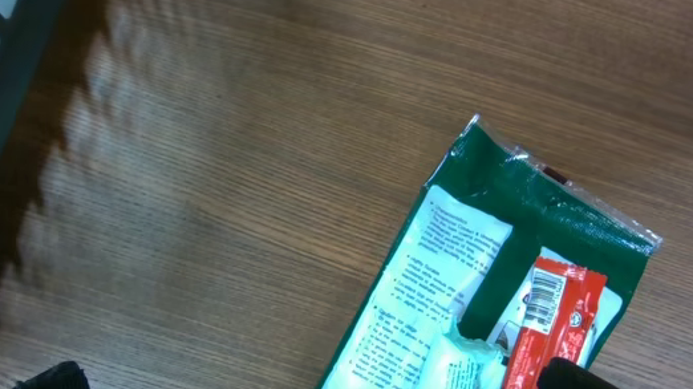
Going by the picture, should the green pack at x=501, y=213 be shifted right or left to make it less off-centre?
left
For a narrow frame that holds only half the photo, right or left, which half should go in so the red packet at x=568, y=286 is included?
right
